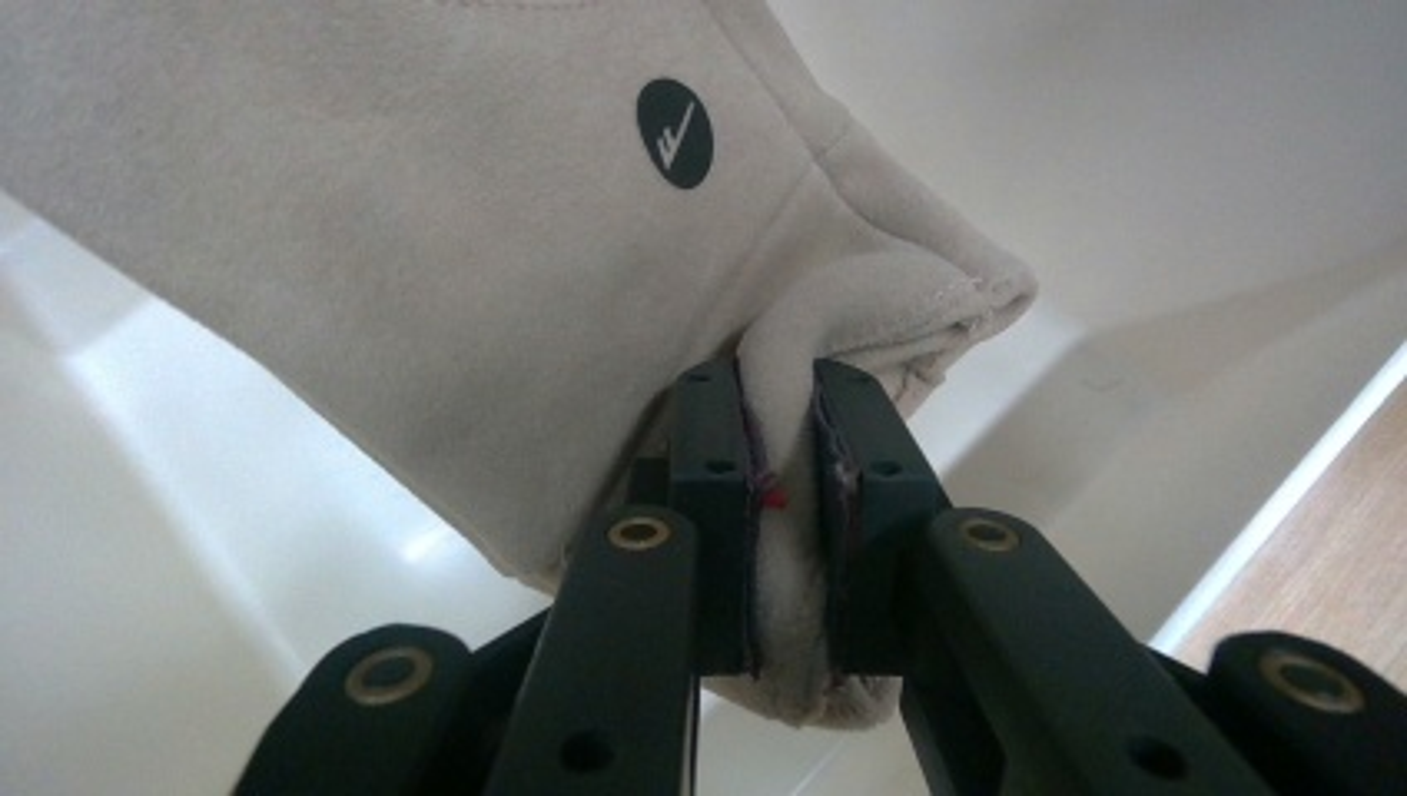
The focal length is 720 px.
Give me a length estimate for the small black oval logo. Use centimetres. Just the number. 1.8
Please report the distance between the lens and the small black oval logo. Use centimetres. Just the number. 11.8
